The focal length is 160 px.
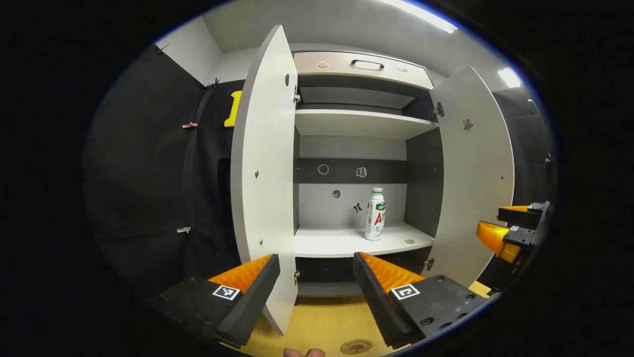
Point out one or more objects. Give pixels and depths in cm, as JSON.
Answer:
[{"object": "open cabinet", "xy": [362, 124], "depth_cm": 49.9}]

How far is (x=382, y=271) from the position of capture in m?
0.10

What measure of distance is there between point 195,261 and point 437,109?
1.54m

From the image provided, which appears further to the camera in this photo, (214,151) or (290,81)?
(214,151)

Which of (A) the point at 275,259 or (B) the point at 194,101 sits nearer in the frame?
(A) the point at 275,259

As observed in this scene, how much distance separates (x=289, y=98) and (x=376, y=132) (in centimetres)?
39.7

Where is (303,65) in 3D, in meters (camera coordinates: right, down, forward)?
(-0.043, -0.435, 0.393)

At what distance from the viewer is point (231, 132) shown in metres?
0.85

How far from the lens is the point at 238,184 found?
0.15m

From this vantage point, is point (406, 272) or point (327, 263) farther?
point (327, 263)

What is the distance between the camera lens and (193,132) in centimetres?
76.8

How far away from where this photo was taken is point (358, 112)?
1.362ft

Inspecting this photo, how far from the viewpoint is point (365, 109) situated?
655mm

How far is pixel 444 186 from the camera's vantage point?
0.39m

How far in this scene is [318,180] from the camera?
672 millimetres

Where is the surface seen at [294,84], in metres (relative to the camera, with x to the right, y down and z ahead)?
(-0.062, -0.318, 0.378)

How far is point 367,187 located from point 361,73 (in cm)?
51.7

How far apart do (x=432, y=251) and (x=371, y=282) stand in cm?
50.8
